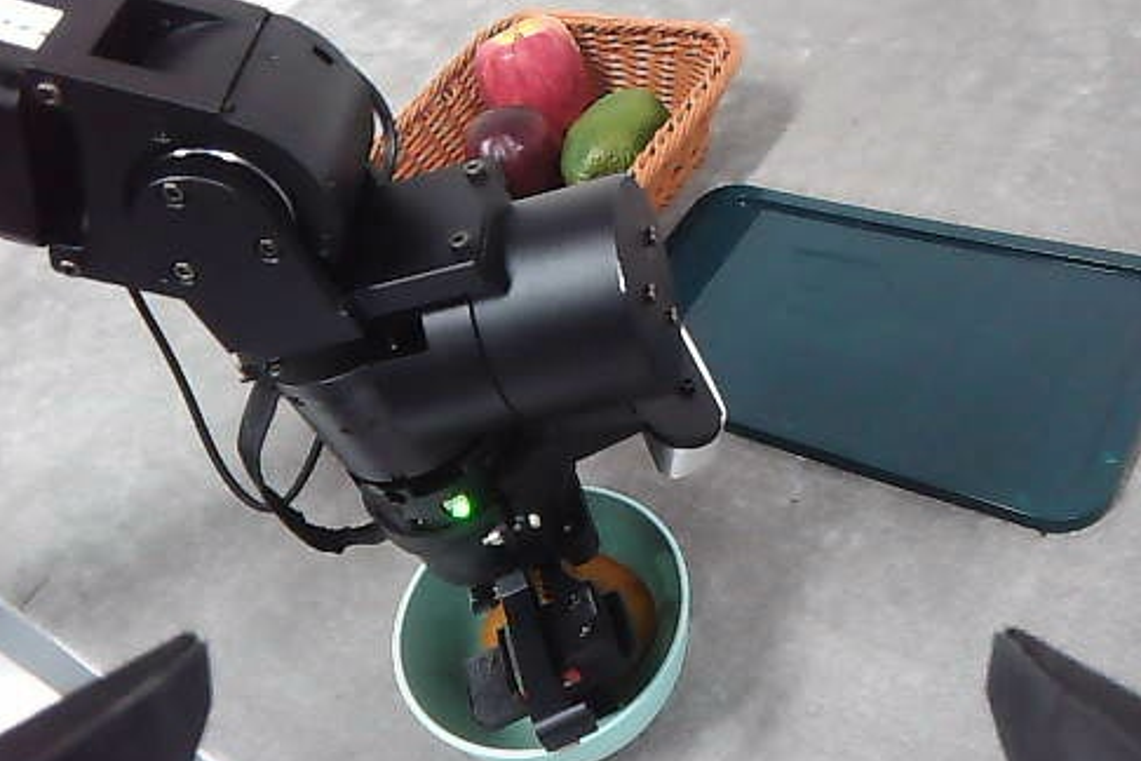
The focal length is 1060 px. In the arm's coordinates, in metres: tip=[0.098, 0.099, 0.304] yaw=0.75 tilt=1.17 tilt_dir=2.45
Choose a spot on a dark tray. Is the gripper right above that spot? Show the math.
Dark tray: pixel (935, 355)
Spot straight below the gripper: below the picture
Gap right in the picture ≈ 0.087 m
Gap up in the picture ≈ 0.312 m
Picture right, in the arm's axes = (cos(yaw), sin(yaw)) = (cos(0.75), sin(0.75)) = (0.732, 0.682)
Picture up, in the arm's axes = (-sin(yaw), cos(yaw)) = (-0.682, 0.732)
Move = gap right * picture right + gap up * picture up = 0.087 * (0.732, 0.682) + 0.312 * (-0.682, 0.732) = (-0.149, 0.288) m
Goal = tip + move = (0.098, 0.099) + (-0.149, 0.288) = (-0.051, 0.387) m
Distance to move = sqrt((-0.149)^2 + 0.288^2) = 0.324 m
Lined up (within 0.02 m)? 0.324 >= 0.02, so no
